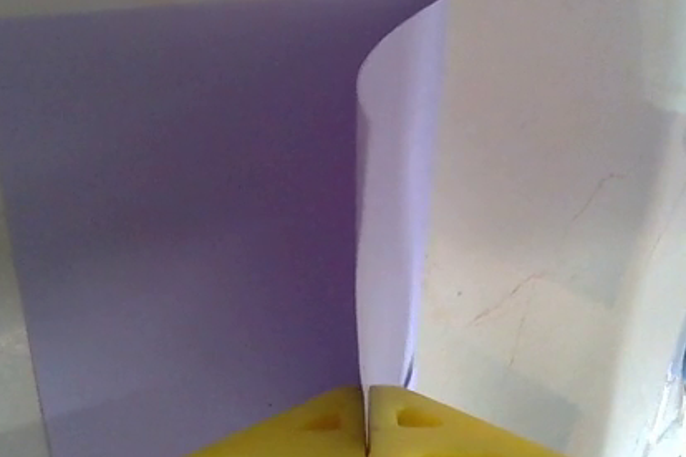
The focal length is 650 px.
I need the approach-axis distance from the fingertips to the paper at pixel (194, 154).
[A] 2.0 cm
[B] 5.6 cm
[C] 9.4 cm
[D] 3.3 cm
D

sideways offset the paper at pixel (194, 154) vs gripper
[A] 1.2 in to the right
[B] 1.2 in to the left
B

